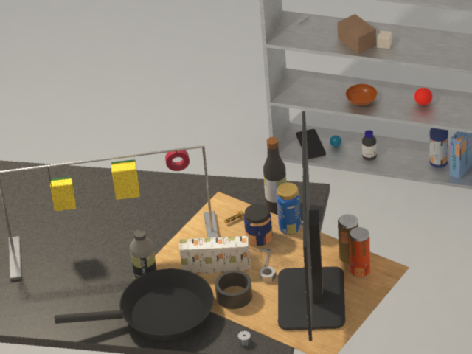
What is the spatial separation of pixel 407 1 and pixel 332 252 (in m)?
1.335

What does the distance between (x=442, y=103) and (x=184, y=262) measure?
69.88 inches

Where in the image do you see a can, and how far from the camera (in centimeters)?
(359, 251), 467.0 centimeters

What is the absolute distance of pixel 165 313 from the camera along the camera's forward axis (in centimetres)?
467.6

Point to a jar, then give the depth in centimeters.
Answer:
[288,208], 480.8 centimeters

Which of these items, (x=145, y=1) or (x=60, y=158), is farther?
(x=145, y=1)

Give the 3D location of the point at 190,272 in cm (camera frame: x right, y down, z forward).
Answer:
(-11.7, 24.6, 472.6)

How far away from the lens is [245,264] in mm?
4762

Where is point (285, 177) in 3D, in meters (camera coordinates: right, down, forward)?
(0.130, 0.001, 4.880)

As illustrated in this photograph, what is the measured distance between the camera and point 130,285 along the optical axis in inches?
185.35

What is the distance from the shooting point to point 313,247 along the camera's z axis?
4.530 meters

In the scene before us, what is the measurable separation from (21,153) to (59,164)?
1965 mm

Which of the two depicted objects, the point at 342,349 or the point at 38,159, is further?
the point at 38,159

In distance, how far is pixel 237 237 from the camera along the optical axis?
475.0 centimetres

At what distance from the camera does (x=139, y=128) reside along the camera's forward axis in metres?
6.678

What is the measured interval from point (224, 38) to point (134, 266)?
8.013ft

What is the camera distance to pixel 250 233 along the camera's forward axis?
4.822 meters

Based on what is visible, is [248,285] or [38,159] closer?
[248,285]

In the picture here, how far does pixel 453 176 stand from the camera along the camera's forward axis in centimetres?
633.6
